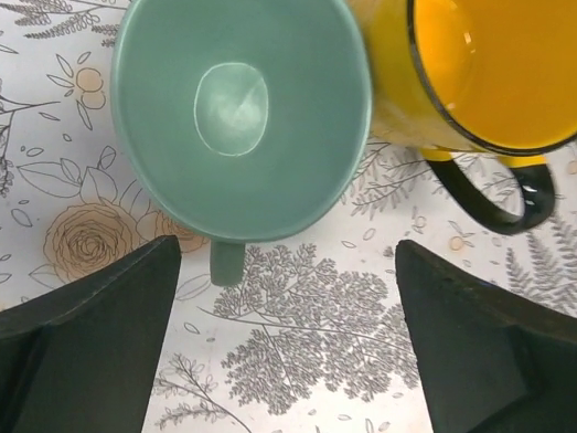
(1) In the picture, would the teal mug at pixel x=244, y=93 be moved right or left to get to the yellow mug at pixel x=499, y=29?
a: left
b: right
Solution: b
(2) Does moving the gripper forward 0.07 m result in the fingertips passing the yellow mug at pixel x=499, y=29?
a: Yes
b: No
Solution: b
